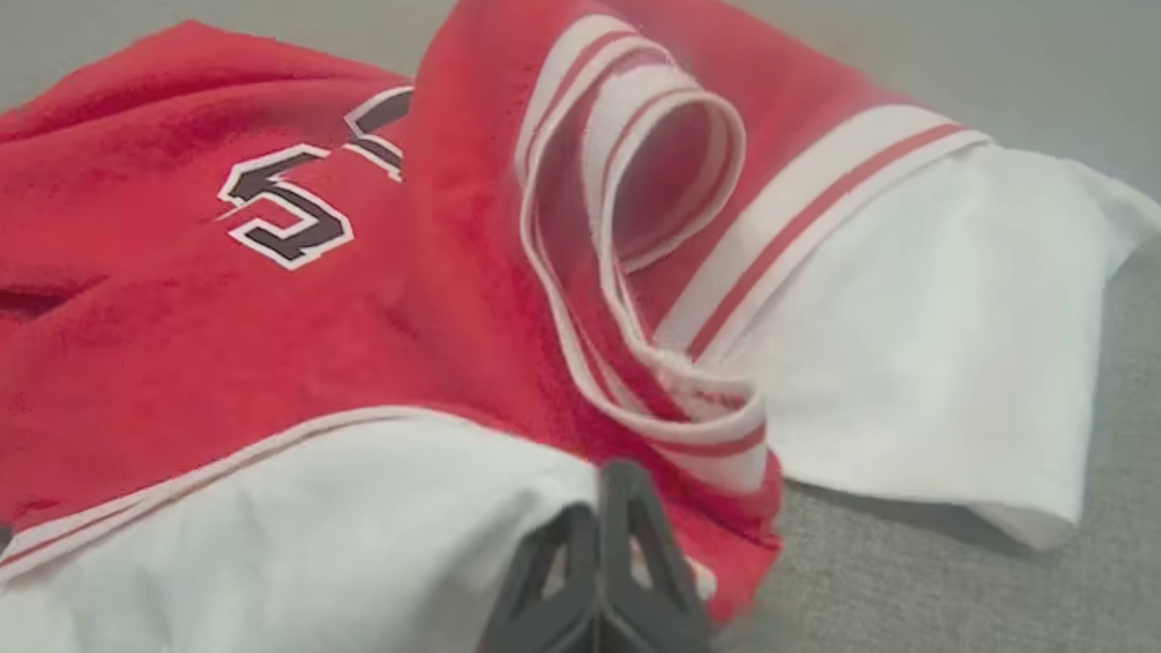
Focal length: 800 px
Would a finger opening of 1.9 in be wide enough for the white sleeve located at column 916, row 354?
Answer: no
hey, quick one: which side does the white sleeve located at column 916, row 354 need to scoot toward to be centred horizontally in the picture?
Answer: left
